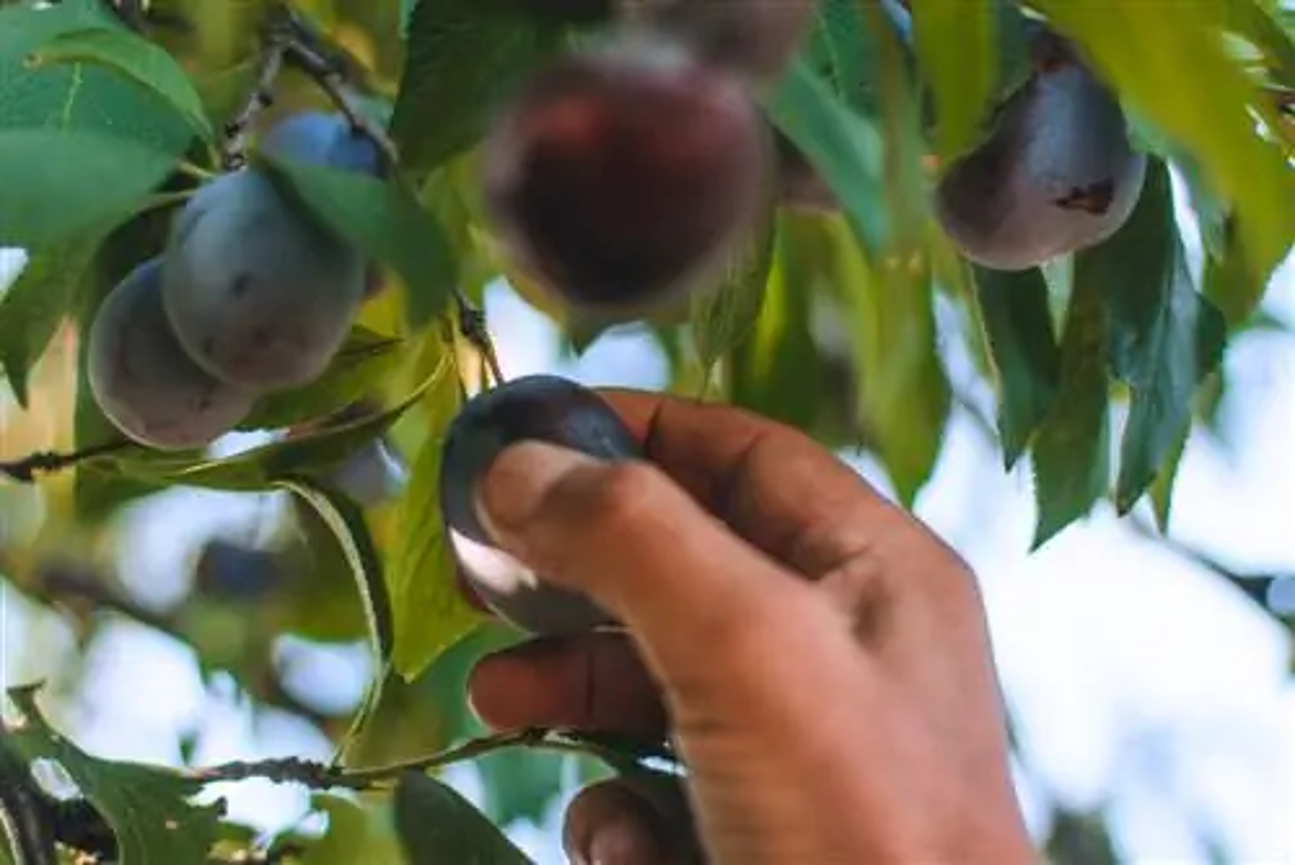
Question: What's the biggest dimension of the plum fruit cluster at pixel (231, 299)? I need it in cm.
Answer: 7.1

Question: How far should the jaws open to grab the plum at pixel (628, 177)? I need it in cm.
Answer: 4.2

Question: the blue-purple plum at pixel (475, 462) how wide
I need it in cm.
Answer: 3.8

